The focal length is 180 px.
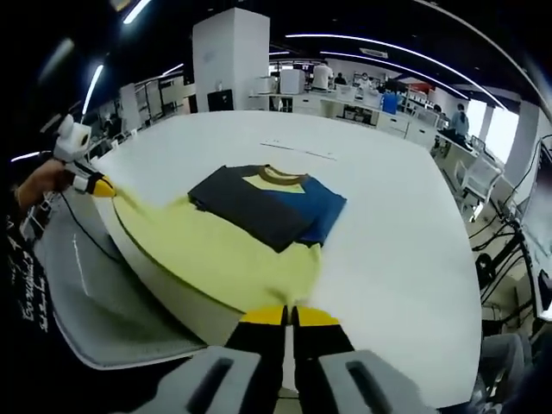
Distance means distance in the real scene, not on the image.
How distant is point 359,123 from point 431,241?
449.1 cm

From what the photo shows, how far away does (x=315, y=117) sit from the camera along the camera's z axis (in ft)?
3.213

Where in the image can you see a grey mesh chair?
(78,285)

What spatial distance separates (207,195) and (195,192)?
3.6 cm

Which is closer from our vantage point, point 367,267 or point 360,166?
point 367,267

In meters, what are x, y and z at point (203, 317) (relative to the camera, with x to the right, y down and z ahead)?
(-0.114, 0.135, 0.206)

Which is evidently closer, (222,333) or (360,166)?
(222,333)

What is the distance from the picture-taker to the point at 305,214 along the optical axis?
1.143ft

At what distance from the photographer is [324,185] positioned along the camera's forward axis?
0.433m

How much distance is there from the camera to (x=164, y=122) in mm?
1284

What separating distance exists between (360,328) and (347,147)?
62.7 cm

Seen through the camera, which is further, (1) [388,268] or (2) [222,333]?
(1) [388,268]

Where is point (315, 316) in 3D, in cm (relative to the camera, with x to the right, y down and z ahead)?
(1.7, 5.4, 9.1)

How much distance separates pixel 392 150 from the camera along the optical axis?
0.665m

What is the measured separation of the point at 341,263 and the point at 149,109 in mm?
6646

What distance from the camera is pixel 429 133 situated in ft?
5.049

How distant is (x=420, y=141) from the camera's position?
1.666m

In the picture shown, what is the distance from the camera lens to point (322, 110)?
2094mm
